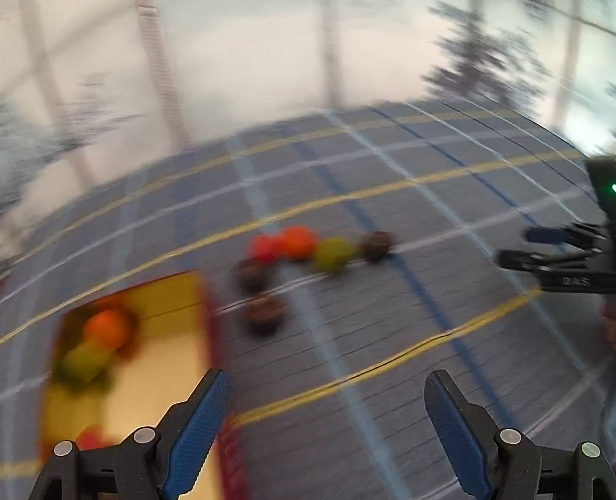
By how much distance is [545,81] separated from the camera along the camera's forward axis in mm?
827

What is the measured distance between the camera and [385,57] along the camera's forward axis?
841 mm

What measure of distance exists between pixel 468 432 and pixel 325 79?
101.3 centimetres

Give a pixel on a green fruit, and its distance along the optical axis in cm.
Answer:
[82,364], 21.9 cm

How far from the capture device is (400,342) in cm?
23.7

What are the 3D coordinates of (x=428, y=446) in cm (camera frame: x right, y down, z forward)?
(8.5, 13.6, 17.3)

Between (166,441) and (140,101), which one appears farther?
(140,101)

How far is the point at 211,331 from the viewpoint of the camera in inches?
9.04

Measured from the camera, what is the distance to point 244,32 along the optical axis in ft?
2.327

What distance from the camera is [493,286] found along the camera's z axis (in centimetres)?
26.4

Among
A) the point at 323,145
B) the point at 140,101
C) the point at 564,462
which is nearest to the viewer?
the point at 564,462

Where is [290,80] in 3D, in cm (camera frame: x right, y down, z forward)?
(-6.1, -53.0, 85.4)

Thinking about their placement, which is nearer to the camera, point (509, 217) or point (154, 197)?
point (509, 217)

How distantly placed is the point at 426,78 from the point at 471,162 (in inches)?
25.57

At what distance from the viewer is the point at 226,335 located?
26.1 cm

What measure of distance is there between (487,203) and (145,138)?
964 millimetres

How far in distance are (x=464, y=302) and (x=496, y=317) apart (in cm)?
3.4

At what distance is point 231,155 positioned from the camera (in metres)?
0.525
